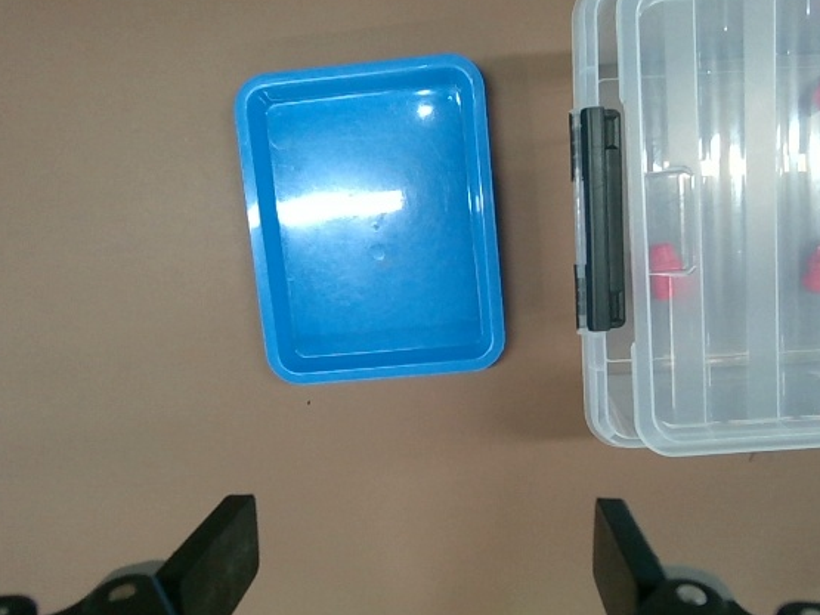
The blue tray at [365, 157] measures 10 inches across.
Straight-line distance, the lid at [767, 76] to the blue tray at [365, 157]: 15 inches.
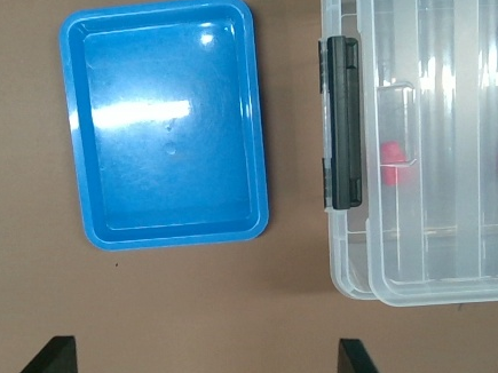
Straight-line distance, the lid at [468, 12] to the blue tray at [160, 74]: 15 inches.
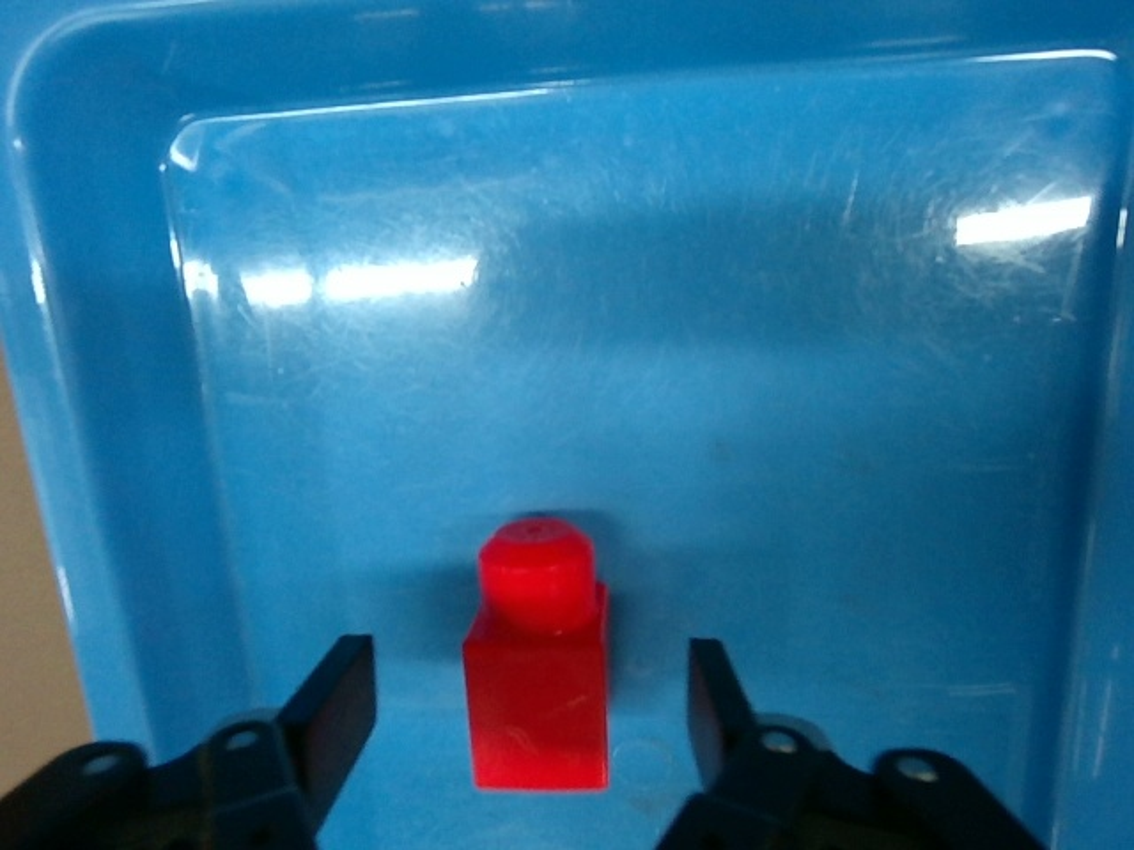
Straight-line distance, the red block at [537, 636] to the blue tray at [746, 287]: 4 inches.
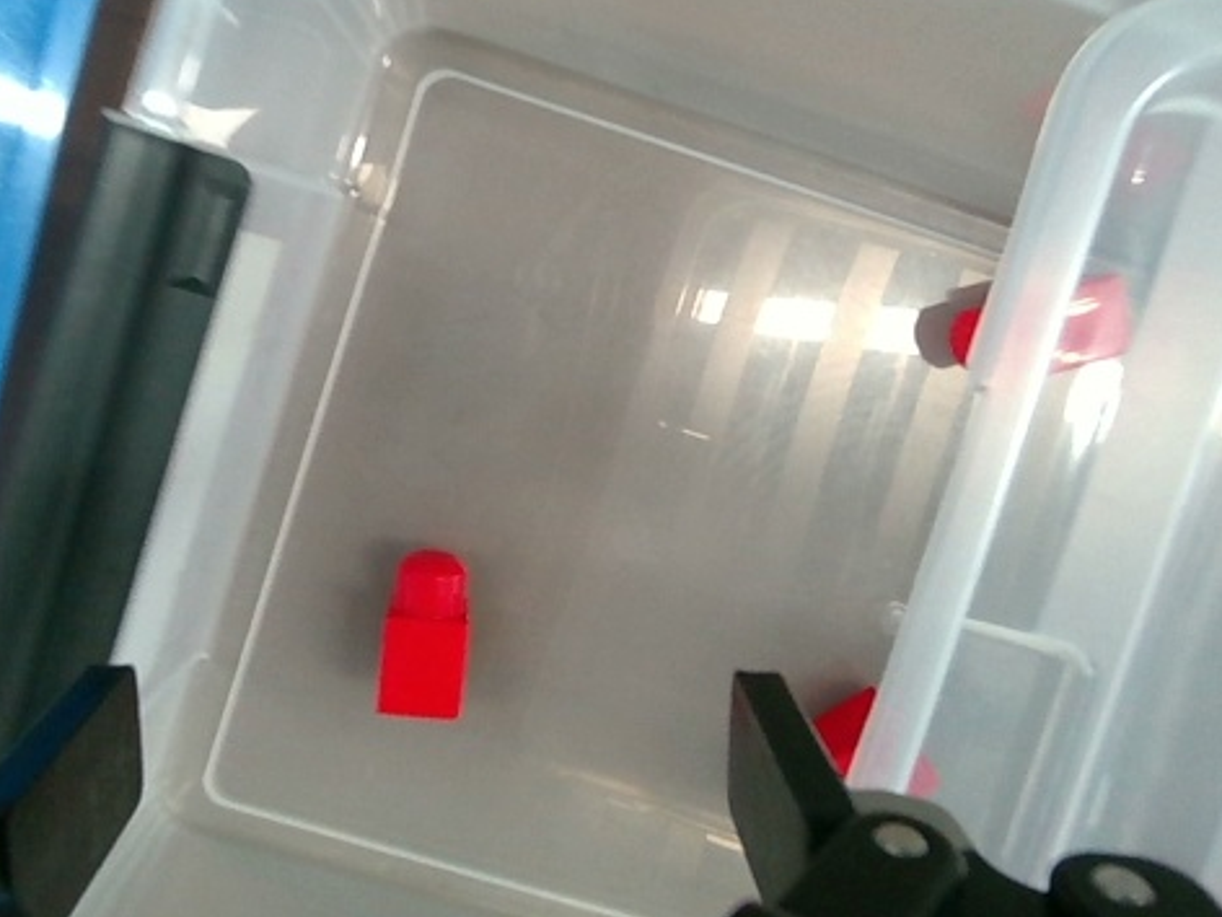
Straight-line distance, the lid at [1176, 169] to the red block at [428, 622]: 10 inches.
